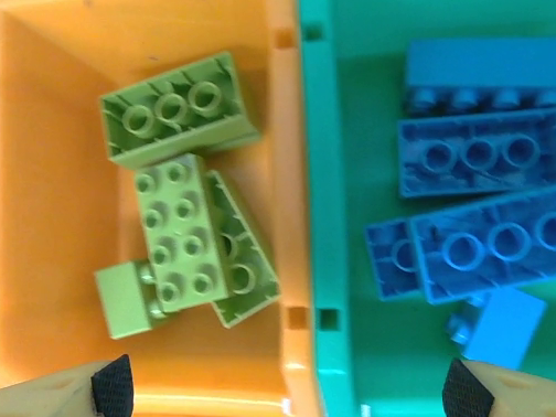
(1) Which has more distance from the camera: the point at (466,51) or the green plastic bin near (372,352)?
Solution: the green plastic bin near (372,352)
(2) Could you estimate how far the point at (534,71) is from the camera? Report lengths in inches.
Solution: around 6.5 inches
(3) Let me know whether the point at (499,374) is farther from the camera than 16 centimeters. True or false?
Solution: false
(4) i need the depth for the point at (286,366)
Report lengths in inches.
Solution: around 5.2 inches
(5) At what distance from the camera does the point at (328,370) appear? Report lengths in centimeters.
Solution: around 12.9 centimeters
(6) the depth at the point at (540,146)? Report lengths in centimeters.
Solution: around 17.8 centimeters
